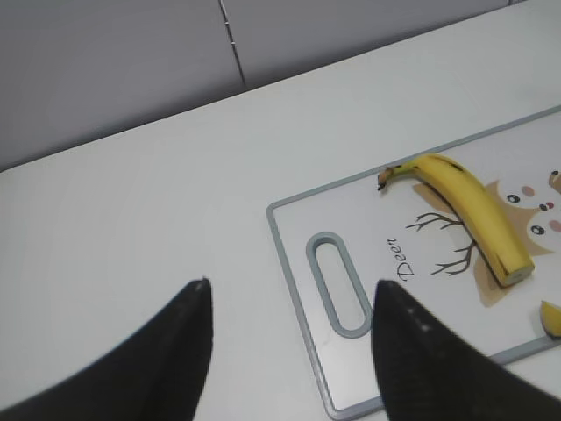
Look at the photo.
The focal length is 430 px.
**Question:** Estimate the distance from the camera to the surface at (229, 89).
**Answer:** approximately 64.5 cm

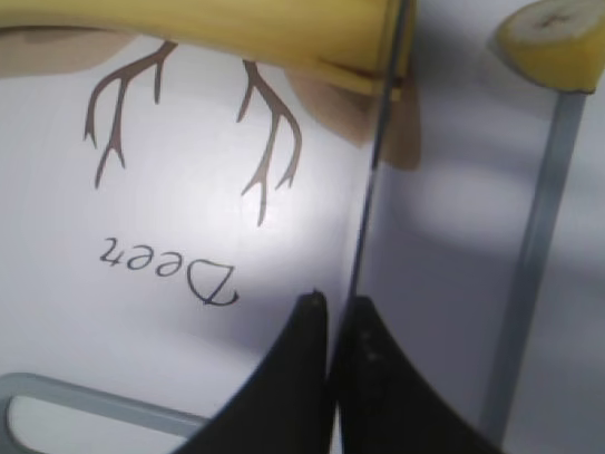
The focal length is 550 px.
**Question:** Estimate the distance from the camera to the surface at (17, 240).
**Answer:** approximately 18.5 cm

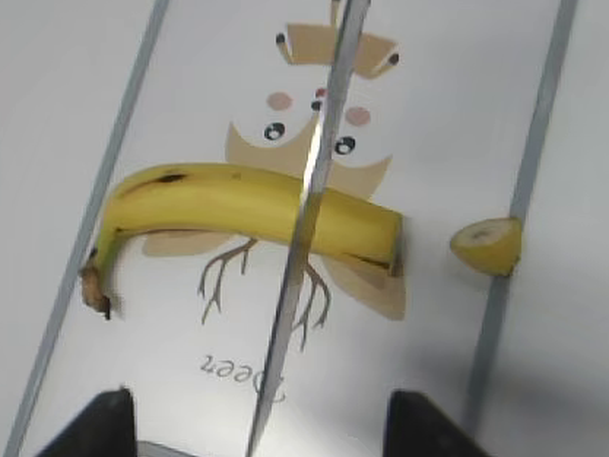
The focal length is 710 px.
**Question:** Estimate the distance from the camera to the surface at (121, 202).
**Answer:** approximately 35.7 cm

